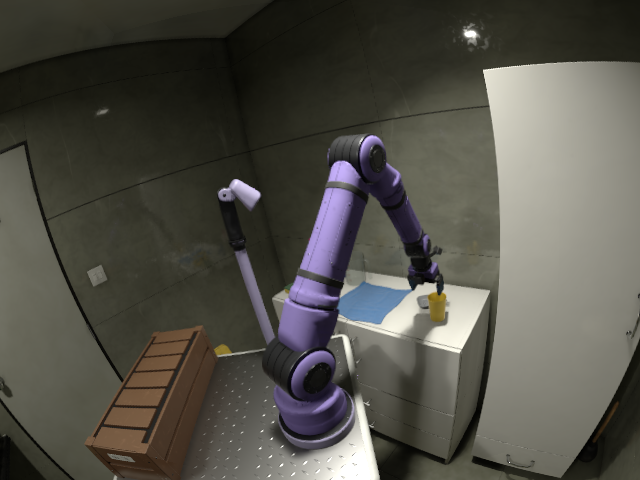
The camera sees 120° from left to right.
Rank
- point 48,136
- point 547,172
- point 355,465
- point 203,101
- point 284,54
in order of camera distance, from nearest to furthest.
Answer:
point 355,465 < point 547,172 < point 48,136 < point 284,54 < point 203,101

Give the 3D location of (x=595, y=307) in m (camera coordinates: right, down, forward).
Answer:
(0.767, 0.188, 0.587)

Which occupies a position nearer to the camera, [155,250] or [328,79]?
[328,79]

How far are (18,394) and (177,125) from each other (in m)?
1.776

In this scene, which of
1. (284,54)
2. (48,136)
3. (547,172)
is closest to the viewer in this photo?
(547,172)

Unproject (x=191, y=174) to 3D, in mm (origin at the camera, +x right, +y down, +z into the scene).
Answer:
(-747, -381, 1635)

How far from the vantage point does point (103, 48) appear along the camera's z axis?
3.671ft

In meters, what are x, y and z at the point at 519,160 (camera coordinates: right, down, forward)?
(0.500, -0.199, 0.633)

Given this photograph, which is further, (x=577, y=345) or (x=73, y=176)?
(x=73, y=176)

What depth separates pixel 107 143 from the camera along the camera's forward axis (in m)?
1.251

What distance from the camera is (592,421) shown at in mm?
638

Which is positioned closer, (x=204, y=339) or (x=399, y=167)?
(x=204, y=339)

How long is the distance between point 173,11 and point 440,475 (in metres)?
2.679

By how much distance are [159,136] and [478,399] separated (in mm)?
2329

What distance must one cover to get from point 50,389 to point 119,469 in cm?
109.4

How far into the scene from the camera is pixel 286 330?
1.884 ft

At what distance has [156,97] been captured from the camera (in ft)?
4.628

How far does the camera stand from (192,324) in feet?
5.560

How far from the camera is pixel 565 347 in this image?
68.1cm

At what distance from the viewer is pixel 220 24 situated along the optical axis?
4.694ft

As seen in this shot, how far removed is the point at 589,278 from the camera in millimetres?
585

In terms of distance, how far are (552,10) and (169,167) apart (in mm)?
1903

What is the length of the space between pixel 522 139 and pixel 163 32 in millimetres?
1783
